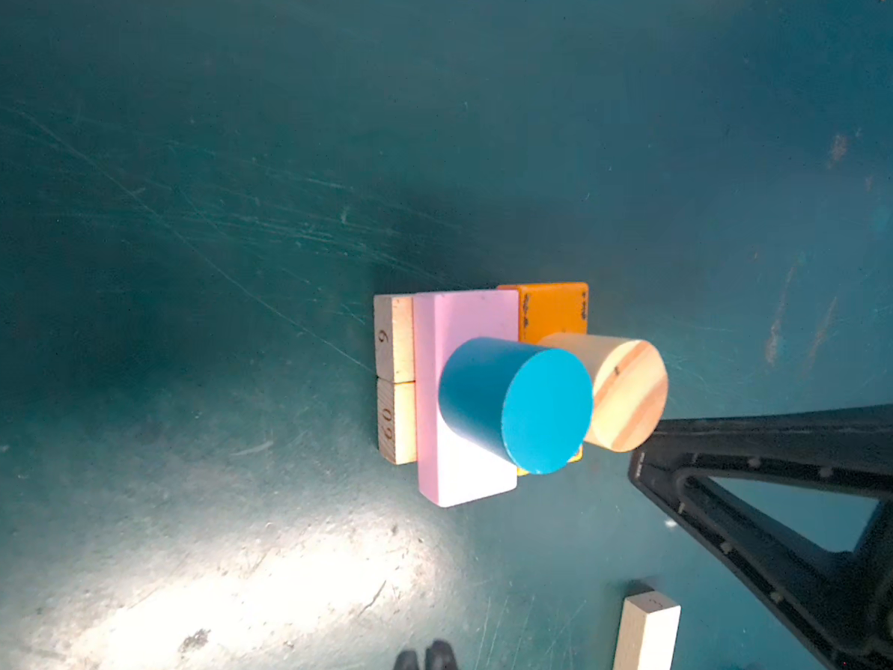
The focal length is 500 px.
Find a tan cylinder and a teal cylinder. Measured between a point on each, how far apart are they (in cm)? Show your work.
Tan cylinder: at (623, 362), depth ~ 14.1 cm
Teal cylinder: at (514, 391), depth ~ 12.2 cm
Gap in the image plane ~ 3.5 cm
Depth gap = 14.1 - 12.2 = 1.9 cm
Distance = sqrt(gap in the image plane**2 + depth gap**2) = sqrt(3.5**2 + 1.9**2) = 4.0 cm
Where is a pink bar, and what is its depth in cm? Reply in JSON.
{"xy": [459, 471], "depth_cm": 15.5}
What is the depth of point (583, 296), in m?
0.173
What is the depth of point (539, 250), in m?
0.194
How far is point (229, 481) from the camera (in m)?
0.152
